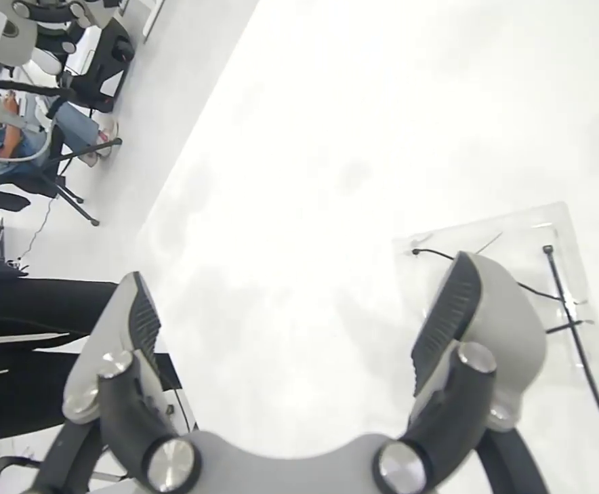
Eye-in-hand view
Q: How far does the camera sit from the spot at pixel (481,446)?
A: I'd estimate 78 millimeters.
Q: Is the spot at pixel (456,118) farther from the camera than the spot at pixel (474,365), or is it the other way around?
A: The spot at pixel (456,118) is further.
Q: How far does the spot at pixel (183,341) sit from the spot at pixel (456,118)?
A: The distance is about 396 millimeters.
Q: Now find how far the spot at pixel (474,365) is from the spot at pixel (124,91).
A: The distance is about 2961 millimeters.
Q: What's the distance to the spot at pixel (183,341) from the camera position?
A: The depth is 404 millimeters.
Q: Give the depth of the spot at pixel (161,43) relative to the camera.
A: Around 2063 millimeters.
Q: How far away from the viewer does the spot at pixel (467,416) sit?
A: Depth: 66 millimeters.
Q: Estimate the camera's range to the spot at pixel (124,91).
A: 2351 millimeters from the camera.
